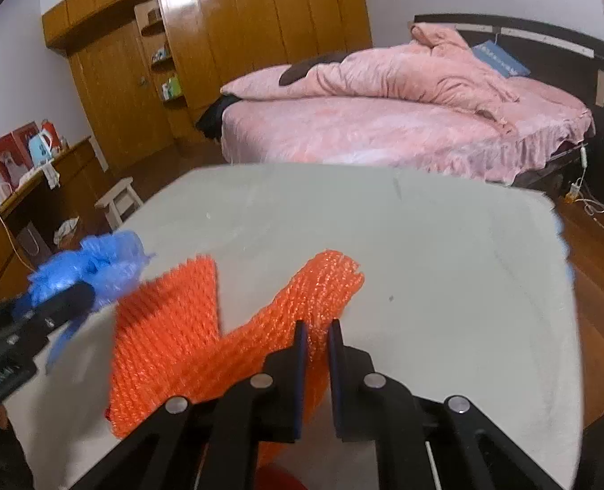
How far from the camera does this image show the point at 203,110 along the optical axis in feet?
8.458

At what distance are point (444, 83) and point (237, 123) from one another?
0.781m

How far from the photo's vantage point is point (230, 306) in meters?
0.206

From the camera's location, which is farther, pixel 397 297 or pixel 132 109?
pixel 132 109

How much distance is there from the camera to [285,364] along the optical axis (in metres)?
0.086

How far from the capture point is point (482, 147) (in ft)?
1.908

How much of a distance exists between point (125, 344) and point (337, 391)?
16.8 centimetres

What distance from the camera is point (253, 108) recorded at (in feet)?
3.538

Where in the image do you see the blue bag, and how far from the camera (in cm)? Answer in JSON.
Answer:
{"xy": [93, 265], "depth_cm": 14.2}

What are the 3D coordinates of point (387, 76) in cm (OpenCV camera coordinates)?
(28.1, -58.8, 77.9)

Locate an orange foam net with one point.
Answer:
[227,341]

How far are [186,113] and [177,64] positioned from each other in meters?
0.634

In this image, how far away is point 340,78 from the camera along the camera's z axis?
0.902 metres

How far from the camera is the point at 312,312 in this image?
0.131 meters

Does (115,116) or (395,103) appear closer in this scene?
(395,103)

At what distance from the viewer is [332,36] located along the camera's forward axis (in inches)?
99.11

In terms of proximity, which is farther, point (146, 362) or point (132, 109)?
point (132, 109)

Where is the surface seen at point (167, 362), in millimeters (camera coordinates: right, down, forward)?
(-87, 73, 147)

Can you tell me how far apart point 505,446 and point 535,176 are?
42.13 inches
